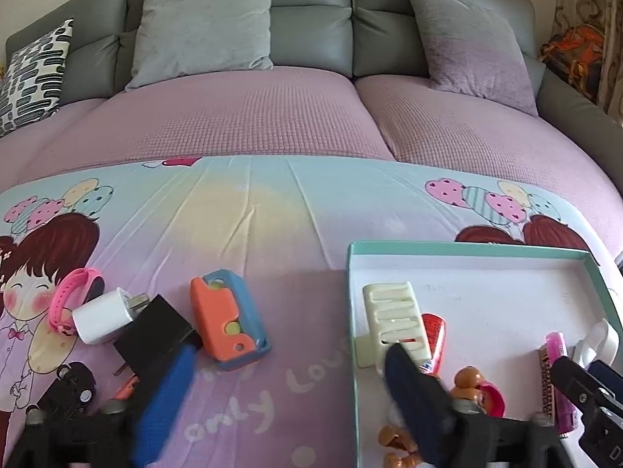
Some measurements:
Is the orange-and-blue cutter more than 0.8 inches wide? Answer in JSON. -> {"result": true}
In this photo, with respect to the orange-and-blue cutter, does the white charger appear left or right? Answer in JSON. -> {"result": "left"}
